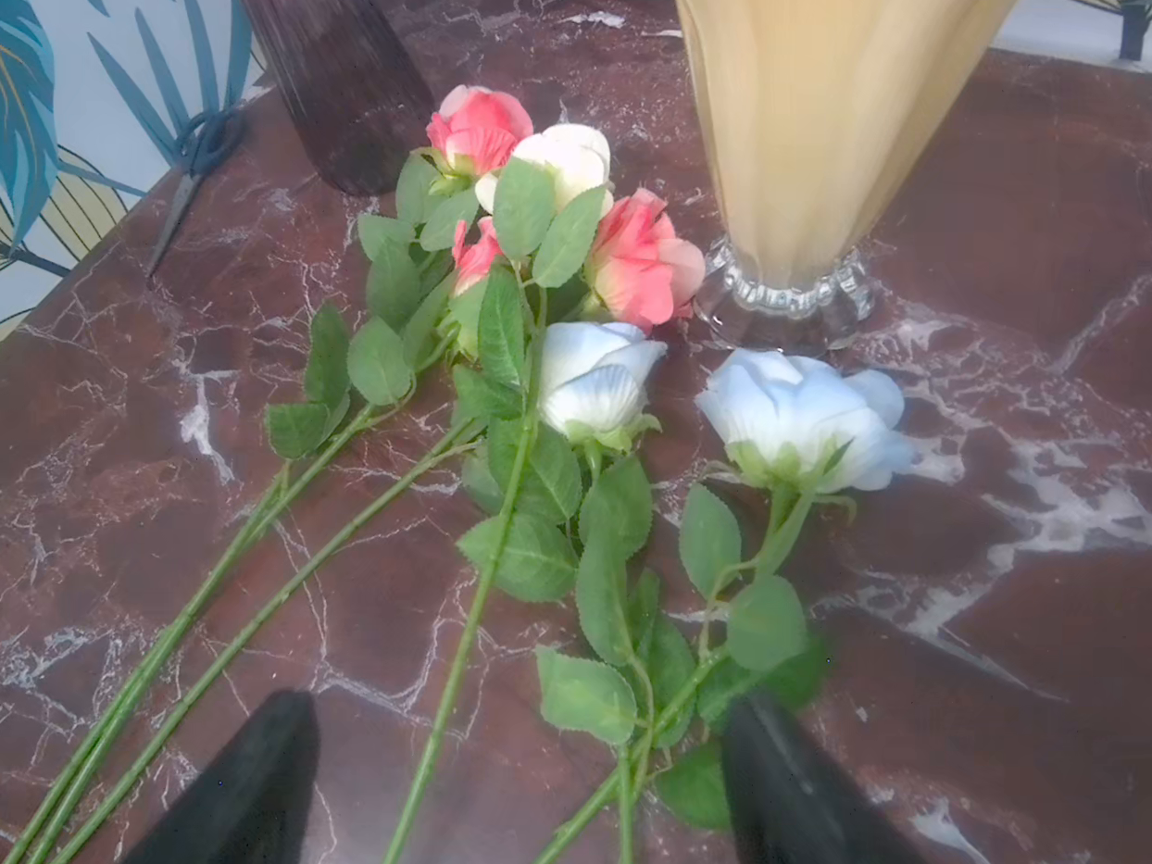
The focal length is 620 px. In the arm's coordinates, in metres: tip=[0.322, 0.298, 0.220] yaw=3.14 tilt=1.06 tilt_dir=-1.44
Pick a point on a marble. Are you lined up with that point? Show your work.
Marble: at (1119, 607)
Going straight down, the gripper lands at: (624, 777)
Offset right in the picture ≈ 0.203 m
Offset up in the picture ≈ 0.054 m
Picture right, in the arm's axes = (cos(yaw), sin(yaw)) = (cos(3.14), sin(3.14)) = (-1.000, 0.002)
Picture up, in the arm's axes = (-sin(yaw), cos(yaw)) = (-0.002, -1.000)
Move = offset right * picture right + offset up * picture up = 0.203 * (-1.000, 0.002) + 0.054 * (-0.002, -1.000) = (-0.203, -0.054) m
Target = tip + move = (0.322, 0.298) + (-0.203, -0.054) = (0.119, 0.244) m
Distance to move = sqrt((-0.203)^2 + (-0.054)^2) = 0.210 m
Lined up (within 0.02 m)? 0.210 >= 0.02, so no
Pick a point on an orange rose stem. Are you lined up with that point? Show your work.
Orange rose stem: at (452, 444)
Going straight down, the gripper lands at: (624, 777)
Offset right in the picture ≈ -0.085 m
Offset up in the picture ≈ 0.152 m
Picture right, in the arm's axes = (cos(yaw), sin(yaw)) = (cos(3.14), sin(3.14)) = (-1.000, 0.002)
Picture up, in the arm's axes = (-sin(yaw), cos(yaw)) = (-0.002, -1.000)
Move = offset right * picture right + offset up * picture up = -0.085 * (-1.000, 0.002) + 0.152 * (-0.002, -1.000) = (0.085, -0.152) m
Target = tip + move = (0.322, 0.298) + (0.085, -0.152) = (0.407, 0.146) m
Distance to move = sqrt(0.085^2 + (-0.152)^2) = 0.174 m
Lined up (within 0.02 m)? 0.174 >= 0.02, so no
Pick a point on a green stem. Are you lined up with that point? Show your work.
Green stem: at (532, 421)
Going straight down, the gripper lands at: (624, 777)
Offset right in the picture ≈ -0.029 m
Offset up in the picture ≈ 0.137 m
Picture right, in the arm's axes = (cos(yaw), sin(yaw)) = (cos(3.14), sin(3.14)) = (-1.000, 0.002)
Picture up, in the arm's axes = (-sin(yaw), cos(yaw)) = (-0.002, -1.000)
Move = offset right * picture right + offset up * picture up = -0.029 * (-1.000, 0.002) + 0.137 * (-0.002, -1.000) = (0.029, -0.137) m
Target = tip + move = (0.322, 0.298) + (0.029, -0.137) = (0.351, 0.161) m
Distance to move = sqrt(0.029^2 + (-0.137)^2) = 0.140 m
Lined up (within 0.02 m)? 0.140 >= 0.02, so no
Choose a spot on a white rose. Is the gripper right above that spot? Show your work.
White rose: at (780, 406)
Going straight down, the gripper lands at: (624, 777)
Offset right in the picture ≈ 0.083 m
Offset up in the picture ≈ 0.125 m
Picture right, in the arm's axes = (cos(yaw), sin(yaw)) = (cos(3.14), sin(3.14)) = (-1.000, 0.002)
Picture up, in the arm's axes = (-sin(yaw), cos(yaw)) = (-0.002, -1.000)
Move = offset right * picture right + offset up * picture up = 0.083 * (-1.000, 0.002) + 0.125 * (-0.002, -1.000) = (-0.083, -0.125) m
Target = tip + move = (0.322, 0.298) + (-0.083, -0.125) = (0.239, 0.173) m
Distance to move = sqrt((-0.083)^2 + (-0.125)^2) = 0.150 m
Lined up (within 0.02 m)? 0.150 >= 0.02, so no
